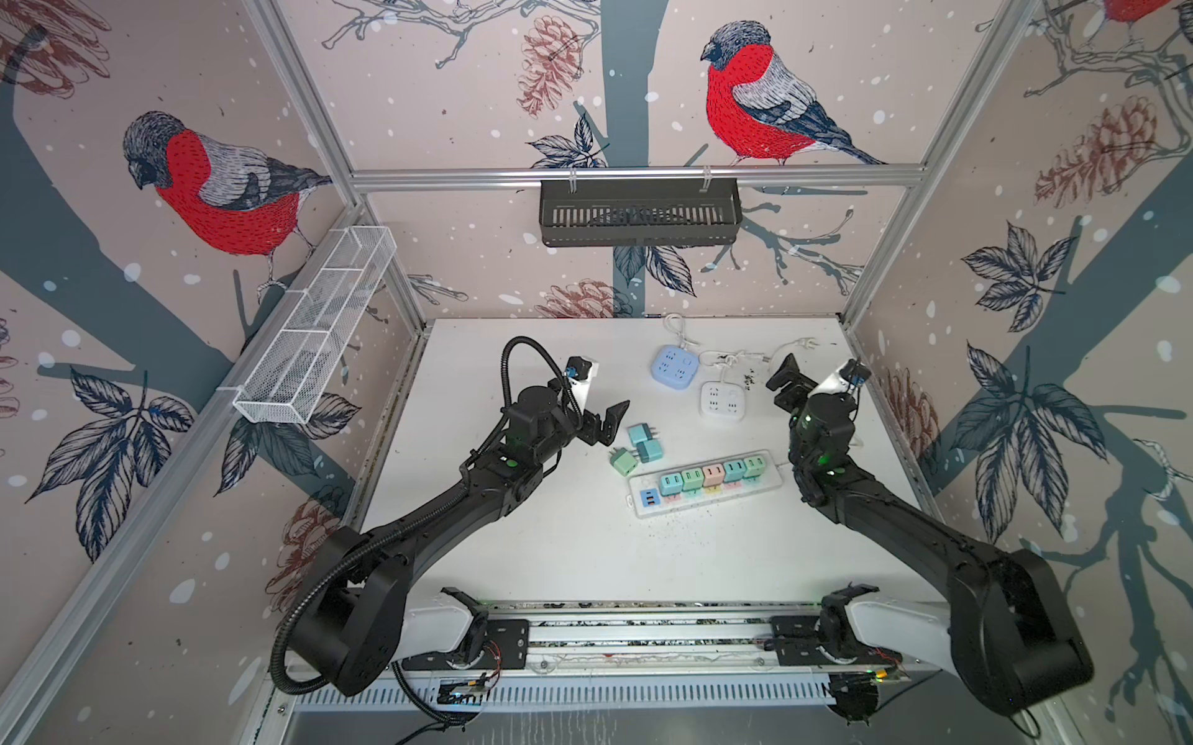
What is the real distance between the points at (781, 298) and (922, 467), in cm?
51.6
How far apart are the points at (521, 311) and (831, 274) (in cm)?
83.3
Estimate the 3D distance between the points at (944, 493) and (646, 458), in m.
0.615
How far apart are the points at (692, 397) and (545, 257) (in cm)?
50.0
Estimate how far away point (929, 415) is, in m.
0.955
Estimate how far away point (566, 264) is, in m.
1.152
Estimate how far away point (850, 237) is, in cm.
107.6
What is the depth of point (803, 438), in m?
0.665
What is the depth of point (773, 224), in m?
1.062
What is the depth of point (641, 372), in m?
1.112
